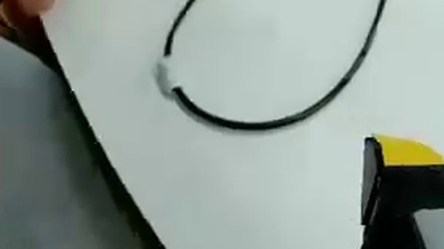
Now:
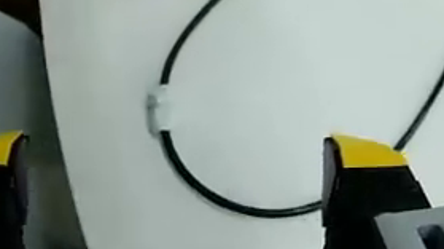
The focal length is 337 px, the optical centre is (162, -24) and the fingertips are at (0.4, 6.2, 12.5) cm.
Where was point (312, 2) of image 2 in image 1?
out of view
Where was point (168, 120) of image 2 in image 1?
[177, 80]
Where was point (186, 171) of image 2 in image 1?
[202, 111]
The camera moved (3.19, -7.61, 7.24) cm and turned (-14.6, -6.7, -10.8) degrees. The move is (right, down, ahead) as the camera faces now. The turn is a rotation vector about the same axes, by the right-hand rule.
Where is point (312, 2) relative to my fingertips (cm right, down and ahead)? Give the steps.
Match in image 1: out of view, so can't triangulate
Depth by eye ≈ 26.8 cm
Right of the camera ≈ 12.9 cm
Down from the camera ≈ 2.2 cm
From the fingertips = (right, down, depth) - fingertips = (12.9, 2.2, 26.8) - (0.4, 6.2, 12.5) = (12.5, -4.0, 14.3) cm
Between the fingers? no
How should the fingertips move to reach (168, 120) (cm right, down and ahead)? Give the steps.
Match in image 1: (177, 80)
Lens distortion: large, but it mostly cancels out here
Without the rotation = (177, 80) rotated by (14.6, 6.7, 10.8) degrees = (204, -4)
Shift in y = -4 - 120 = -124 px
Pixels from centre = -4 - (-24) = 20 px
Depth = (focal length · move down - pixels from centre · move ahead) / shift = (337 · (-7.61) - 20 · 7.24) / (-124) = (-2564.57 - 144.8) / (-124) = -2709.37 / (-124) = 21.8 cm
Right of the camera ≈ 0.4 cm
Down from the camera ≈ 9.9 cm
From the fingertips = (right, down, depth) - fingertips = (0.4, 9.9, 21.8) - (0.4, 6.2, 12.5) = (0.0, 3.7, 9.3) cm
Between the fingers? no
